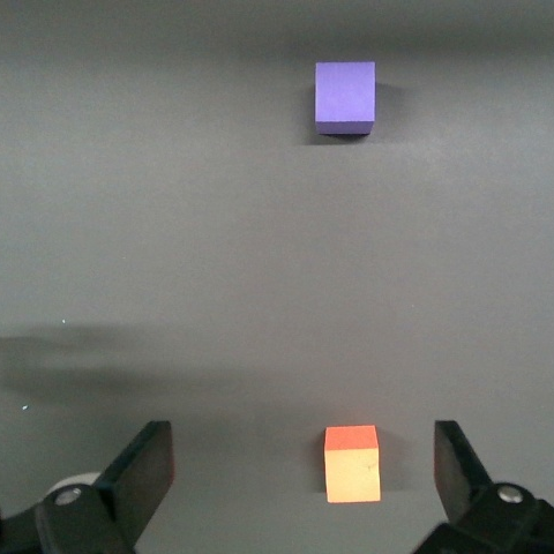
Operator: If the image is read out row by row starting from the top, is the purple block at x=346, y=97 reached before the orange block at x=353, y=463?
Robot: Yes.
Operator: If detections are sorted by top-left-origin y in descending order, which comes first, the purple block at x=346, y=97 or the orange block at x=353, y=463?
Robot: The orange block.
